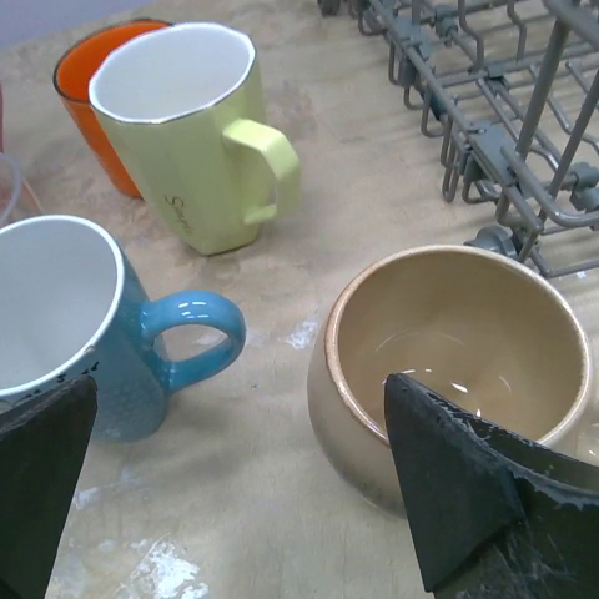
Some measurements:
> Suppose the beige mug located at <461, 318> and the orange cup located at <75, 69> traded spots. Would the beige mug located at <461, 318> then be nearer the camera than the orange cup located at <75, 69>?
No
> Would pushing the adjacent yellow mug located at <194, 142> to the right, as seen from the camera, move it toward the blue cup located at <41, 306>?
No
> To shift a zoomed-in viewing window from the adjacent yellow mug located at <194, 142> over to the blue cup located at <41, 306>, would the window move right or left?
Left
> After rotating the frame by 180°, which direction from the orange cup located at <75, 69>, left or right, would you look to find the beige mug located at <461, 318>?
Left
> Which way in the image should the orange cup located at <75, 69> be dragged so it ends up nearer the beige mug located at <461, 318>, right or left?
Right
